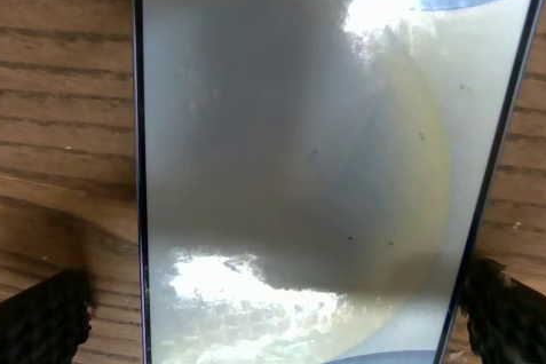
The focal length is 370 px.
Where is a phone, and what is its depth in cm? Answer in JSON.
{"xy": [330, 61], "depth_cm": 7.2}
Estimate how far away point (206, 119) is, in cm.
7.8
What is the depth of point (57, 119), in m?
0.084
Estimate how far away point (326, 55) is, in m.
0.072
